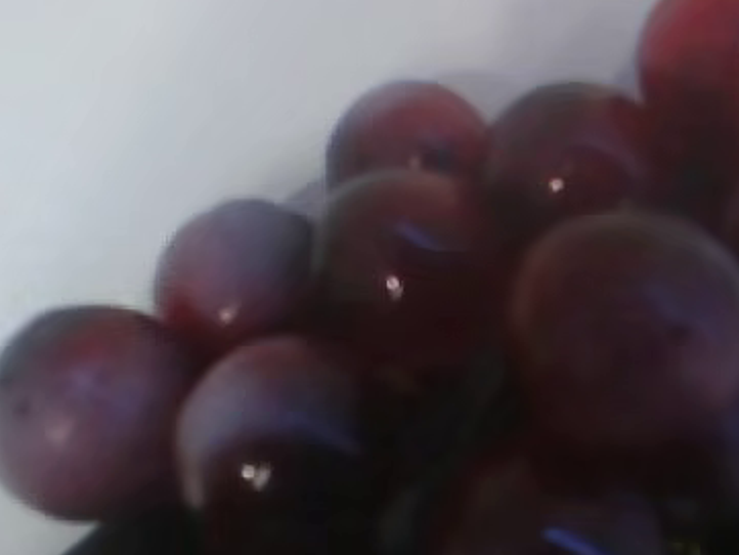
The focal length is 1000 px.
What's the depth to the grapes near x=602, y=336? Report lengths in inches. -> I'd say 2.7 in.
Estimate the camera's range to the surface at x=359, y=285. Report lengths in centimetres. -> The surface at x=359, y=285 sits about 8.7 cm away.
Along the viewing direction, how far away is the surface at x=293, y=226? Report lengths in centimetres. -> The surface at x=293, y=226 sits about 9.5 cm away.
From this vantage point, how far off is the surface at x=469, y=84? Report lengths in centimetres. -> It's roughly 11.9 cm from the lens.
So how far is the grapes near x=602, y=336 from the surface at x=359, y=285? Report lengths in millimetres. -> About 25 mm, straight-line.
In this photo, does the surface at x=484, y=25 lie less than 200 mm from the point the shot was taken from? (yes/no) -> Yes
